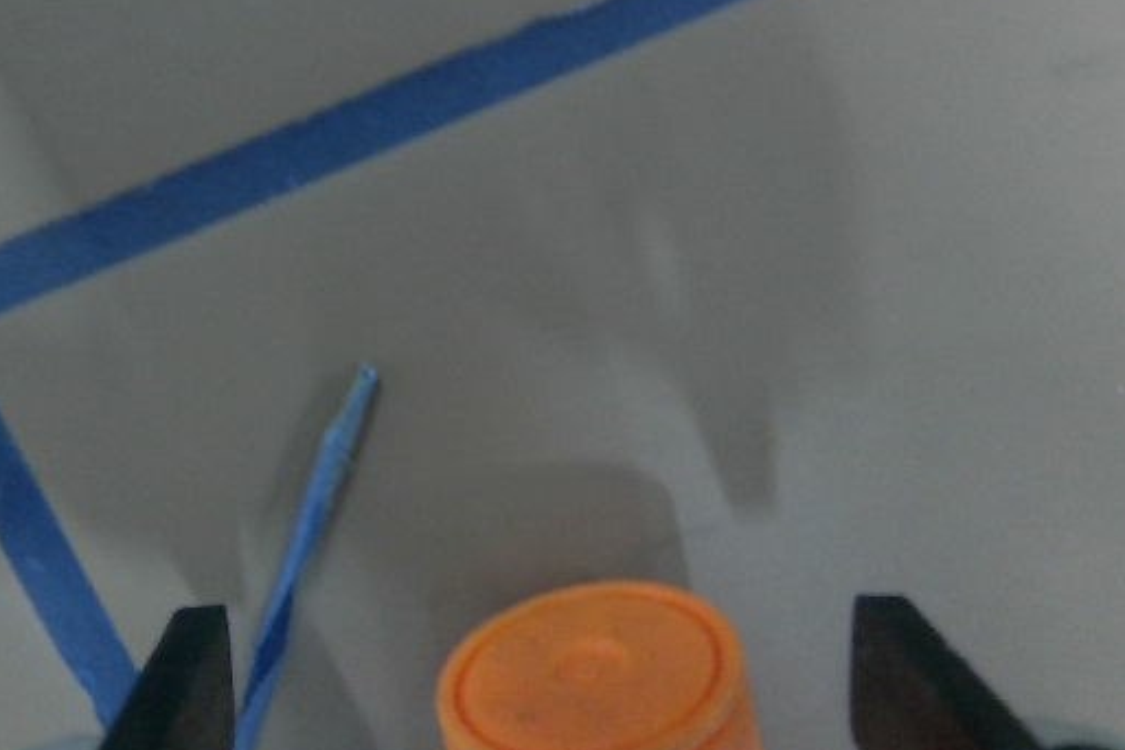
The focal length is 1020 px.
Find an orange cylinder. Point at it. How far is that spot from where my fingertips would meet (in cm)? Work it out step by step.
Where the fingertips would meet: pixel (532, 625), depth ≈ 16.0 cm
Orange cylinder: pixel (606, 683), depth ≈ 14.6 cm
Ahead = object depth - fingertip depth = 14.6 - 16.0 = -1.4 cm
Right of the fingertips ≈ 0.9 cm
Down from the fingertips ≈ 0.3 cm
Distance = sqrt(ahead^2 + right^2 + down^2) = sqrt((-1.4)^2 + 0.9^2 + 0.3^2) = 1.7 cm
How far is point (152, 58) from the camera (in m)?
0.151
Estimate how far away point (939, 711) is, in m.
0.118
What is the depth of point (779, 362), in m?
0.171
